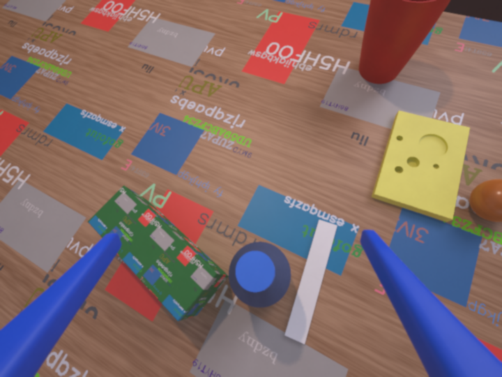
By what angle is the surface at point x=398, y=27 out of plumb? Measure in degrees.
About 4°.
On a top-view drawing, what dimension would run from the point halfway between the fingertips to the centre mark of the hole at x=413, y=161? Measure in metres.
About 0.222 m.
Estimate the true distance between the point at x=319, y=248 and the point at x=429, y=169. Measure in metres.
About 0.165 m.
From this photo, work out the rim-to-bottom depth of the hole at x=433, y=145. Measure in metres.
About 0.004 m.
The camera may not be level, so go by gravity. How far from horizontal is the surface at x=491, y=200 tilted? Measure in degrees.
About 50°.
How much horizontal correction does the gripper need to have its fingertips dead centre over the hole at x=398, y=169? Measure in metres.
About 0.201 m.
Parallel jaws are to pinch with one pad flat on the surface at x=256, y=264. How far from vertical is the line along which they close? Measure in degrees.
About 0°.
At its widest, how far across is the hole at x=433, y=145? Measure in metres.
About 0.033 m.
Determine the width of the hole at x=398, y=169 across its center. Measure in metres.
About 0.010 m.
